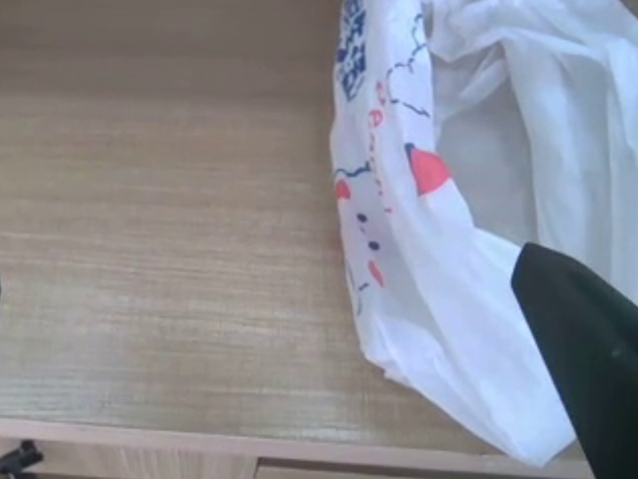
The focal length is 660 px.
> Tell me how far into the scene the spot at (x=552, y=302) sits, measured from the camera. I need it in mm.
126 millimetres.
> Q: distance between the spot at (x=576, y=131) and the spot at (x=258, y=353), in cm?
25.4 centimetres.
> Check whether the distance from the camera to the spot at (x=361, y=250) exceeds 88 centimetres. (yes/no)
No.
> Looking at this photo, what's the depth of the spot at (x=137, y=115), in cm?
49.4 centimetres.
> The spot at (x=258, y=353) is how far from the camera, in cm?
38.7 centimetres.
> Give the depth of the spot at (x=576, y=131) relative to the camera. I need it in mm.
479 millimetres.
